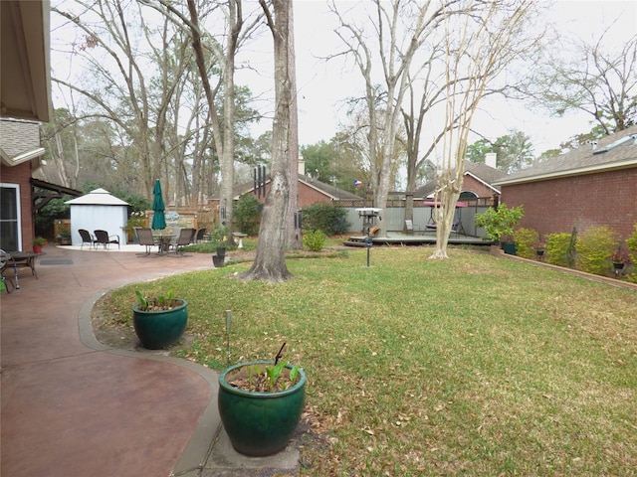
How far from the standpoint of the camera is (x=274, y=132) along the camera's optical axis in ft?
23.5

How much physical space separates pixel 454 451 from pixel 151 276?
24.6ft

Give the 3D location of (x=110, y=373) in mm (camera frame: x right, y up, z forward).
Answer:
(-1989, -1293, 3562)

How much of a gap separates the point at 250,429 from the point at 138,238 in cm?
1134

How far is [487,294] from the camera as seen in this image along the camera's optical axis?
660 cm

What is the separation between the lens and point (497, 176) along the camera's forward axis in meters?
30.7

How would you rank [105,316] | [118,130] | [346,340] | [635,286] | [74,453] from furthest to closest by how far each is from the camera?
[118,130] → [635,286] → [105,316] → [346,340] → [74,453]

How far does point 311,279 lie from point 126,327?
344cm

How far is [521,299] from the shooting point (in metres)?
6.26

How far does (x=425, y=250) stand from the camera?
13.1 metres

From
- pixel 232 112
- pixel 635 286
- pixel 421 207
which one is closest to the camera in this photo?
pixel 635 286

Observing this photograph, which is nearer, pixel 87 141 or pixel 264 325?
pixel 264 325

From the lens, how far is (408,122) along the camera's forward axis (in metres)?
22.8

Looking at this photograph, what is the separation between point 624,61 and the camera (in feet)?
62.6

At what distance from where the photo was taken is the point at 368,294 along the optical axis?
21.1 ft

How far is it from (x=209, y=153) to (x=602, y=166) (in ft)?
101

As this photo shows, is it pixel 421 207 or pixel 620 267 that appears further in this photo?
pixel 421 207

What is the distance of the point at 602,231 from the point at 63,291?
11.7 m

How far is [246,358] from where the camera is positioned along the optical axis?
3908 millimetres

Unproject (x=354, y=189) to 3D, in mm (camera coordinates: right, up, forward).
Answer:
(3926, 5324, 40156)

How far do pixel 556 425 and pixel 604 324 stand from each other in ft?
10.2

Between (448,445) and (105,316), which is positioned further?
(105,316)

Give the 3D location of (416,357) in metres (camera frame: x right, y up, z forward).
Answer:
(1.04, -1.26, 3.94)
